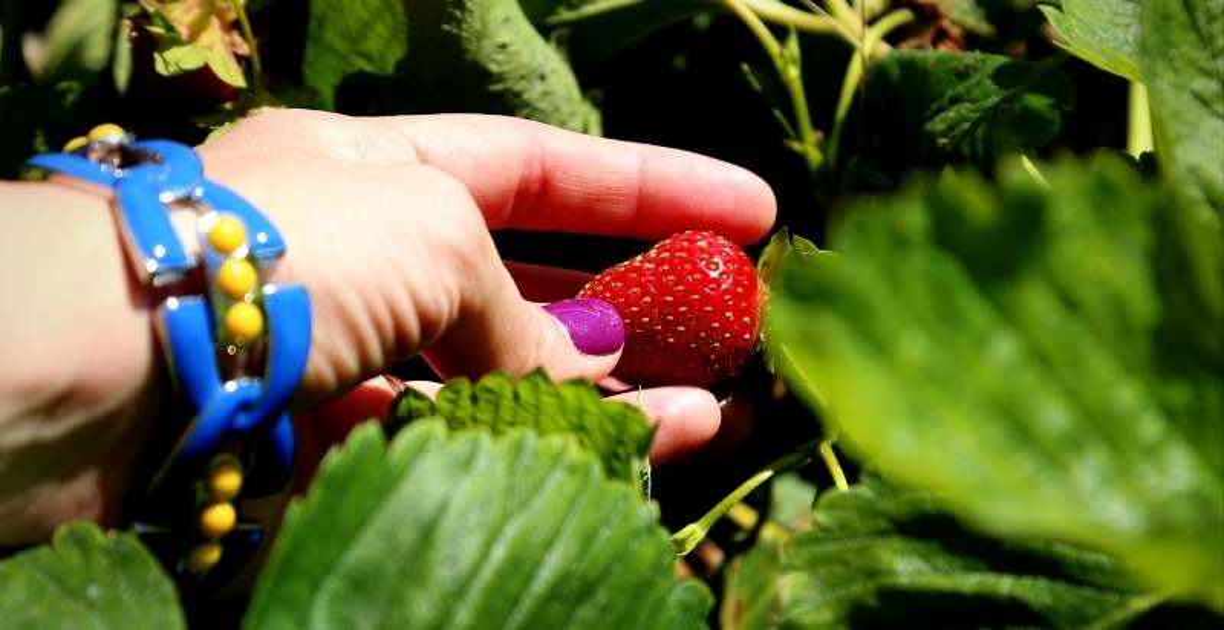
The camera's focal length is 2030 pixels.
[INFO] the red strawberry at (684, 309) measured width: 3.3 centimeters
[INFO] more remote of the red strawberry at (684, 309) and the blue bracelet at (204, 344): the red strawberry
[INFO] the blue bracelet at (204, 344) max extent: 7.7 centimeters
